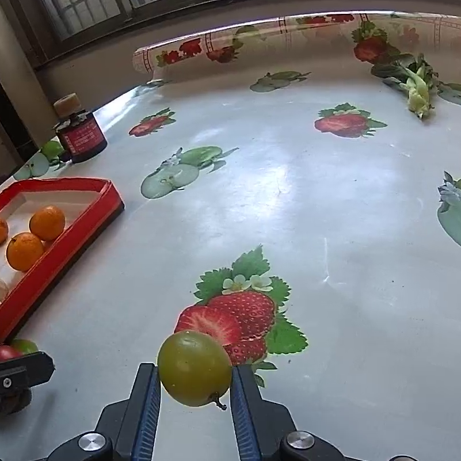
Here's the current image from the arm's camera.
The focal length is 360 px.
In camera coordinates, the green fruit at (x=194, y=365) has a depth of 11.4 centimetres.
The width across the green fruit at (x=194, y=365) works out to 2.5 centimetres.
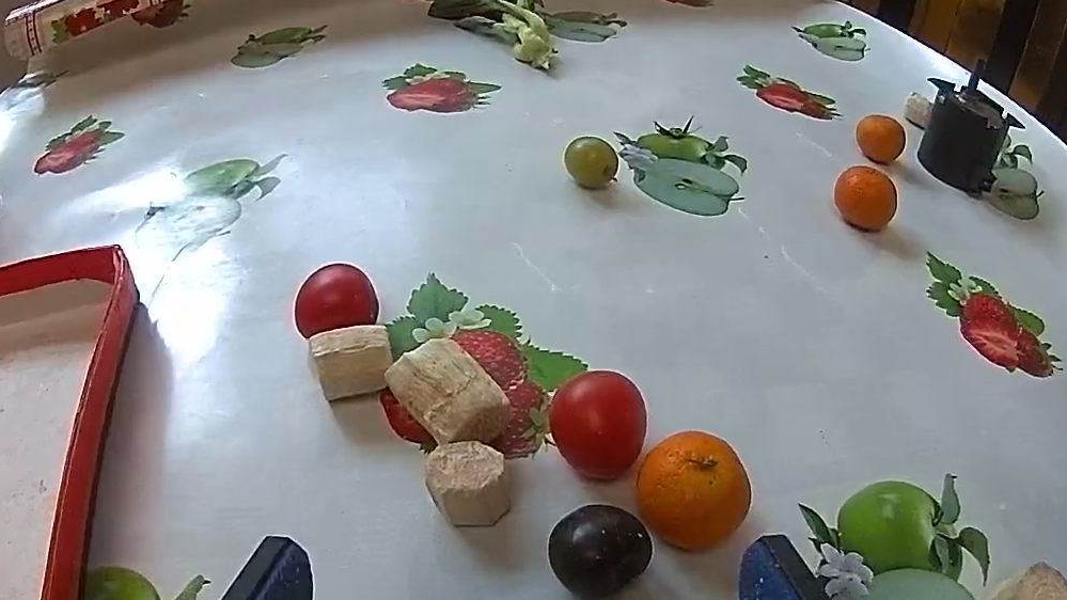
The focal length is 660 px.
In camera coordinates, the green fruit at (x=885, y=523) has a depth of 20.1 centimetres.
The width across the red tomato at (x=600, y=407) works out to 3.0 centimetres.
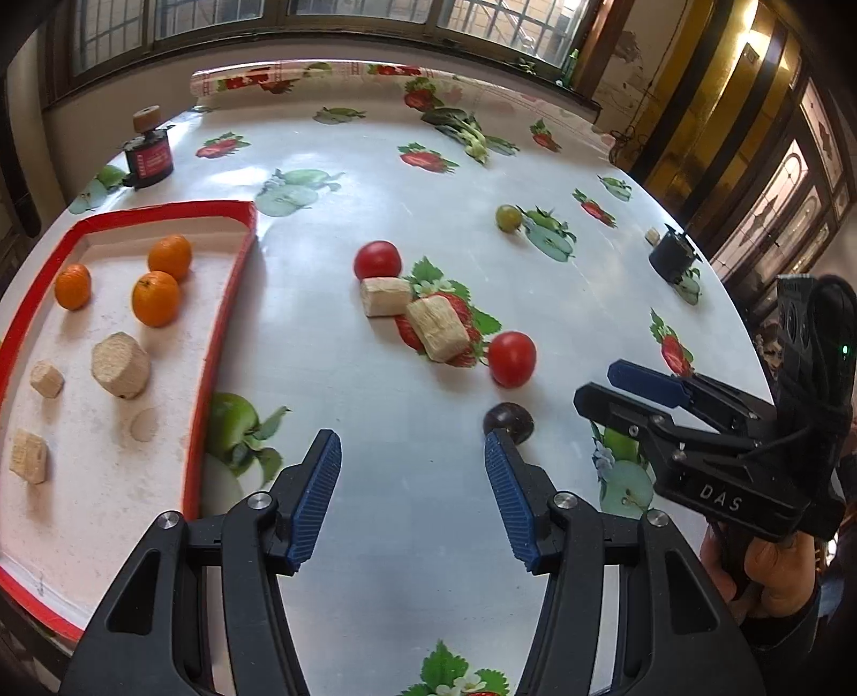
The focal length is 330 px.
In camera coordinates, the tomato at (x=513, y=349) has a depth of 18.8 centimetres.
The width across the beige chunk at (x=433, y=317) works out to 2.6 centimetres.
